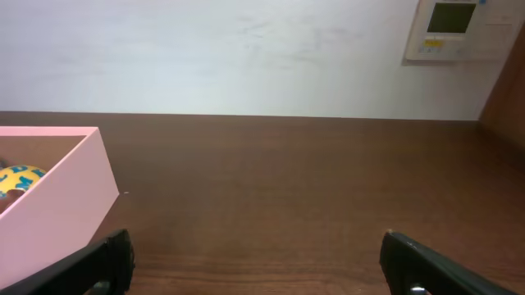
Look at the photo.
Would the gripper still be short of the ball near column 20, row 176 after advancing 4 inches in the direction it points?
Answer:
yep
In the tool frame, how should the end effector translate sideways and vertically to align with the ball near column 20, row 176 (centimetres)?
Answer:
left by 26.6, then down by 8.0
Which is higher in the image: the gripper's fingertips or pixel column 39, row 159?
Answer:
pixel column 39, row 159
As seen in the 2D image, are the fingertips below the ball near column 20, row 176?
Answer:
yep
